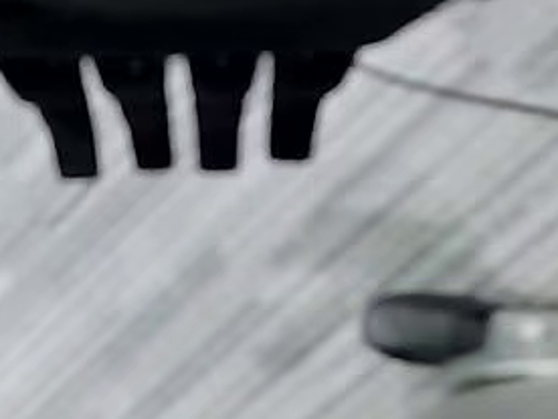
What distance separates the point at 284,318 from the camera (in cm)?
67.2

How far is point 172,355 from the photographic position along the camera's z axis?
70.5 centimetres

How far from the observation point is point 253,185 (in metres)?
0.668

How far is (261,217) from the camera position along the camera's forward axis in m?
0.669

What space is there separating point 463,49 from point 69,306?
0.532m

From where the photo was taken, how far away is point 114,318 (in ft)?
2.364

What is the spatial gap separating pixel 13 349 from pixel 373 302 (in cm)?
46.1

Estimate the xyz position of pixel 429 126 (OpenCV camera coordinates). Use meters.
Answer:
(0.149, -0.084, 0.625)

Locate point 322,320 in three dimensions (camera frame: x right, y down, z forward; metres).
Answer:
(0.044, 0.117, 0.664)

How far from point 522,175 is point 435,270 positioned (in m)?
0.123

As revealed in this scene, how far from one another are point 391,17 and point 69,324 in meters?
0.738

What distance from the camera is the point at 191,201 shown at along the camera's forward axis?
68.5 centimetres

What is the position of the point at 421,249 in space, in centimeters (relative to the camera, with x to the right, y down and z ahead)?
(14.1, 3.9, 63.6)

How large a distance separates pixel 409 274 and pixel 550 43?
25.9cm

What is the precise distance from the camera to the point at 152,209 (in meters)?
0.696

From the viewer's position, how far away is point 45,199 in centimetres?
73.3

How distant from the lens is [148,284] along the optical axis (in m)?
0.705

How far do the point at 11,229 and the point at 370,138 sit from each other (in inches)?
18.15
